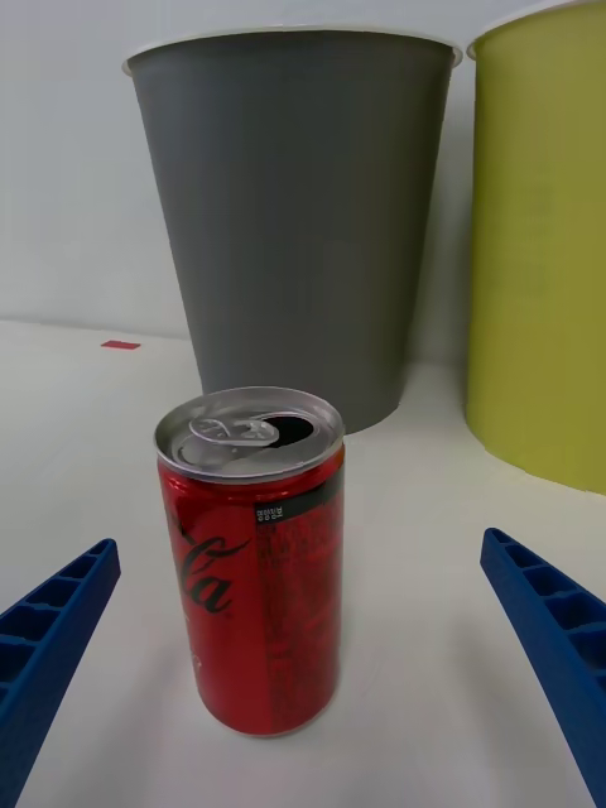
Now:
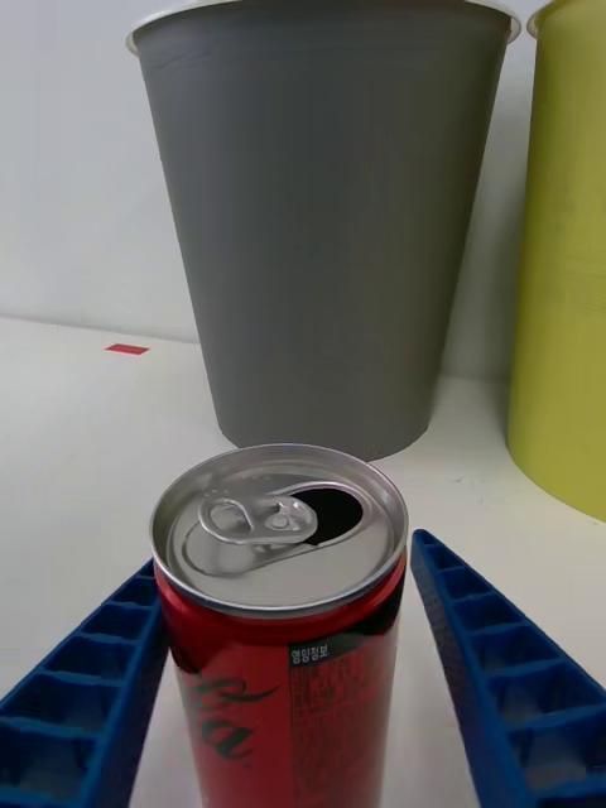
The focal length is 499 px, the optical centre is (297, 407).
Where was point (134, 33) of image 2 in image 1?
[128, 60]
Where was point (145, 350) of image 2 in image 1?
[138, 345]
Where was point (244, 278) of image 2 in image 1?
[227, 271]
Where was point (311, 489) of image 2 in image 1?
[275, 416]
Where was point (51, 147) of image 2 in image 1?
[46, 156]
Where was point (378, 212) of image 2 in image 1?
[341, 212]
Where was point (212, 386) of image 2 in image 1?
[201, 371]
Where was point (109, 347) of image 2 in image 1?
[105, 344]
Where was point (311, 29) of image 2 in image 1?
[279, 60]
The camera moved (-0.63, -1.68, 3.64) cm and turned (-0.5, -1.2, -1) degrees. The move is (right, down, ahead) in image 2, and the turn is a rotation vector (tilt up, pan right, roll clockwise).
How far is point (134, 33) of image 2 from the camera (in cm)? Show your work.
Match in image 1: (128, 60)
Lens distortion: too large to triangulate
Depth by eye ≈ 22.5 cm
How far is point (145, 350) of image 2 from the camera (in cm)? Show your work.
Match in image 1: (138, 345)
Lens distortion: small
Corrected for the turn = (138, 345) rotated by (0.5, 1.2, 1) degrees = (150, 338)
Parallax in y = 338 - 350 = -12 px
Pixels from centre = 338 - 407 = -69 px
Depth = (focal length × move down - pixels from centre × move ahead) / parallax = (499 × (-1.68) - (-69) × 3.64) / (-12) = (-838.32 - (-251.16)) / (-12) = -587.16 / (-12) = 48.9 cm
